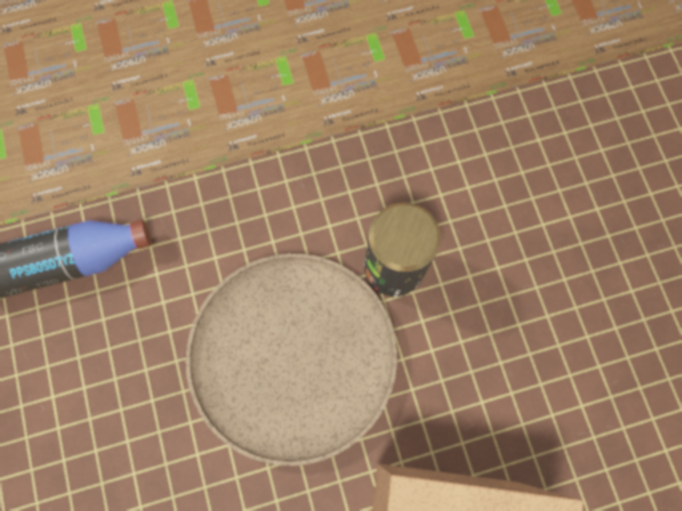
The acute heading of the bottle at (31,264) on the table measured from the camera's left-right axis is 16 degrees.
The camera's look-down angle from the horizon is 75 degrees.
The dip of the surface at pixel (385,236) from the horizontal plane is 0 degrees.
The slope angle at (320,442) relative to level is 26 degrees.
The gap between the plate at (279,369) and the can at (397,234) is 0.5 cm.
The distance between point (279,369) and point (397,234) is 19.9 cm.
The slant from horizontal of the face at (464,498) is 0 degrees.
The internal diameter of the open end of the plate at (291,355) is 20.8 cm.
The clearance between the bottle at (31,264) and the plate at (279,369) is 8.3 cm.
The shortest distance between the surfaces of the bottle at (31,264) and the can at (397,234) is 22.8 cm.
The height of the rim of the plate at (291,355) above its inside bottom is 1.8 cm.
